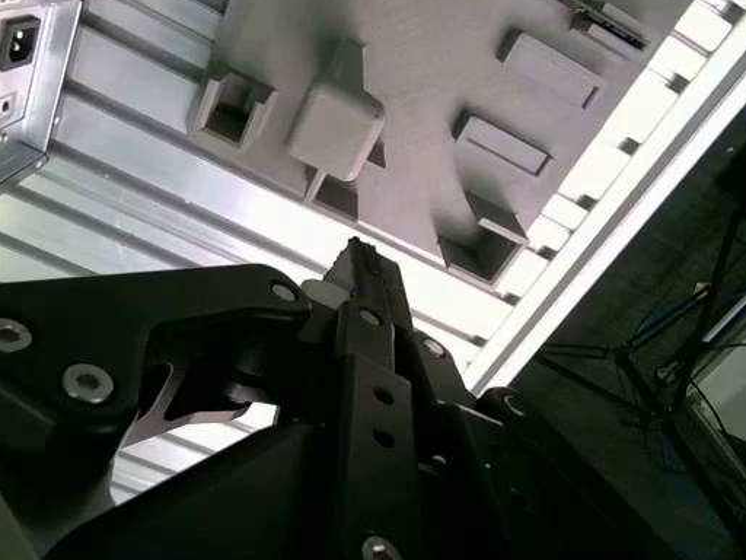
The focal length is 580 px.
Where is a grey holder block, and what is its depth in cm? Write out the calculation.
Location: (232, 110)
Endpoints: (200, 96), (263, 125)
Apparent size = √((263 - 200)² + (125 - 96)²) = 69 px
Actual size ≈ 3.5 cm
Distance = focal length · actual size / apparent size = 580 · 3.5 / 69 = 29.4 cm
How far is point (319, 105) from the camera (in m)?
0.196
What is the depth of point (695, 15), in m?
0.303
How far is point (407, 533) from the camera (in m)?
0.070
